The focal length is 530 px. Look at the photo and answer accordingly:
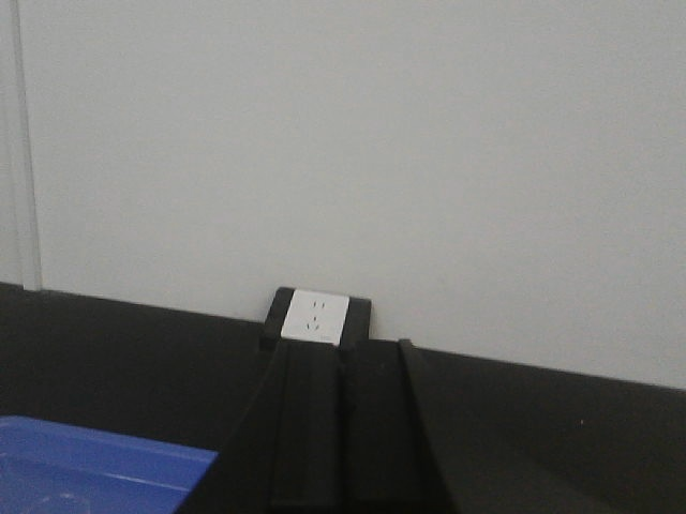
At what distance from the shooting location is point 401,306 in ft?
2.636

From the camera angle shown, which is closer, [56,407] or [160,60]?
[56,407]

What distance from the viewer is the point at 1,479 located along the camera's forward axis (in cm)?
49.3

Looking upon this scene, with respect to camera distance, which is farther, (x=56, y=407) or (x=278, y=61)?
(x=278, y=61)

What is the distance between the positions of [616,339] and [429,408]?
766 mm

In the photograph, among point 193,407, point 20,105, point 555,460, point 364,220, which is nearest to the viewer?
point 555,460

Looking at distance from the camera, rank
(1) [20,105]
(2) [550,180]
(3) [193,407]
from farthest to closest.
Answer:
(1) [20,105], (2) [550,180], (3) [193,407]

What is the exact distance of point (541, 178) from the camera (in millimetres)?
717

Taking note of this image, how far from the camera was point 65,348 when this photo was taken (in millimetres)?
737

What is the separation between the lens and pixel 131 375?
68.5 cm

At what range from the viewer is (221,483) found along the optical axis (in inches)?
2.79

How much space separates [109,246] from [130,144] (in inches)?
6.99

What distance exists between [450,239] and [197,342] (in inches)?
15.63

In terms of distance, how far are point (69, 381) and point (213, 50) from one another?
19.08 inches

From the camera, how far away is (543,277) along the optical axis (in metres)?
0.749

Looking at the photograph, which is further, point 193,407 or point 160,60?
point 160,60

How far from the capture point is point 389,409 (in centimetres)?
9.3

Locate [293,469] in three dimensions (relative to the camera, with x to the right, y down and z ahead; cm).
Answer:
(-0.7, 3.2, 7.5)

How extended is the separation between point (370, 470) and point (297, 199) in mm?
725

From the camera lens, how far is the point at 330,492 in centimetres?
7.3

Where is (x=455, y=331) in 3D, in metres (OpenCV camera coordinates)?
(0.168, 0.137, 0.796)

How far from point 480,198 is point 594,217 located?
0.491ft

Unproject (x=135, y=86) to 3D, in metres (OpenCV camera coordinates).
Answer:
(-0.310, -0.232, 0.801)
